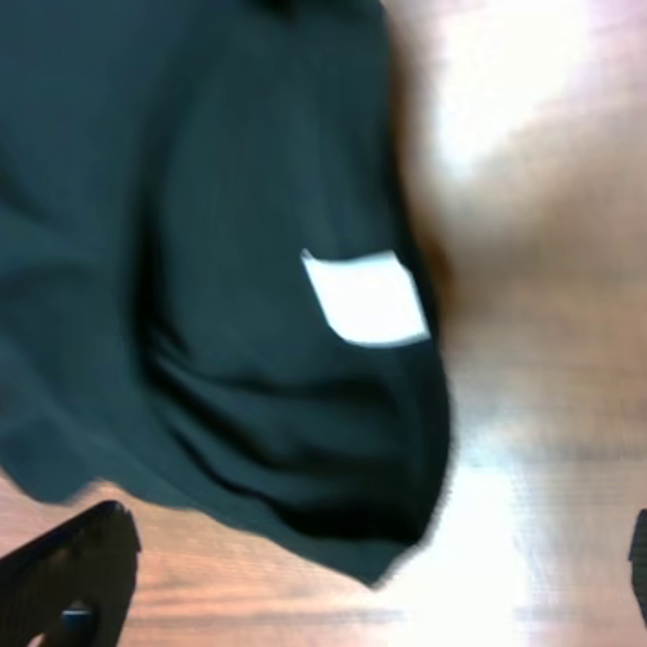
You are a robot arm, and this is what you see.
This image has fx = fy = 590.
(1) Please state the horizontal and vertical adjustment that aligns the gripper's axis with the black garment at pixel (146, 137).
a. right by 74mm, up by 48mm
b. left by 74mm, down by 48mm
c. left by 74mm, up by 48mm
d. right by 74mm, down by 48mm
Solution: c
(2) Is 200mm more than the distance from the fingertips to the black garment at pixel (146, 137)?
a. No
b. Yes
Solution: b
